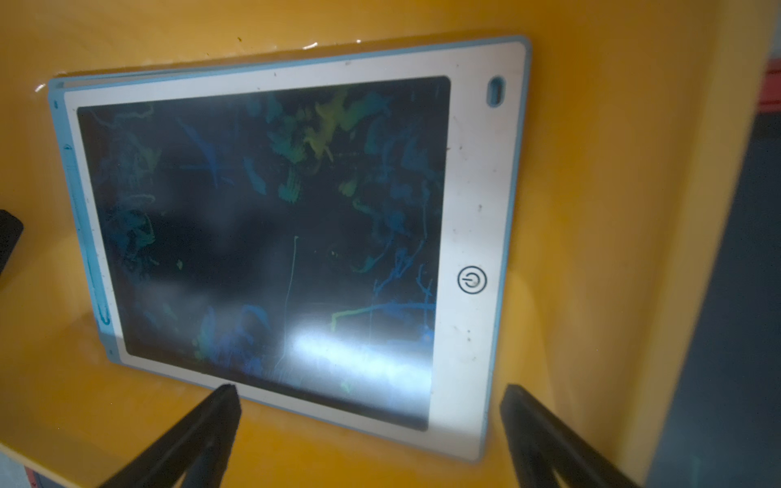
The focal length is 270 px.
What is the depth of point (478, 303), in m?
0.105
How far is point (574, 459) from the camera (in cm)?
6.7
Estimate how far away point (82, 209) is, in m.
0.159
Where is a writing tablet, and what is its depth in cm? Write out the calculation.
Location: (261, 237)
Endpoints: (288, 60), (321, 420)
Size in pixels = sqrt((321 - 288)^2 + (420 - 60)^2) = 362 px
True size ≈ 15.8 cm
Distance from the camera = focal length * true size / size in pixels = 270 * 15.8 / 362 = 11.8 cm
